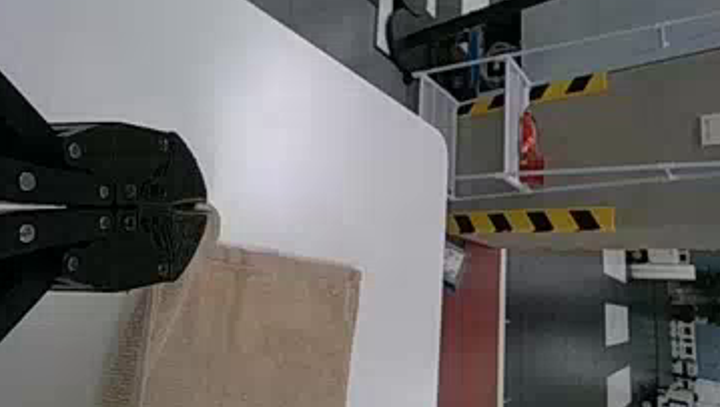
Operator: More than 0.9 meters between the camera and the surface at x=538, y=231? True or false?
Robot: true
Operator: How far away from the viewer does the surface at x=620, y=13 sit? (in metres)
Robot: It's 2.04 meters away.
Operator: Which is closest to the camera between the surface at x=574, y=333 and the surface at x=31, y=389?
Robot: The nearer one is the surface at x=31, y=389.
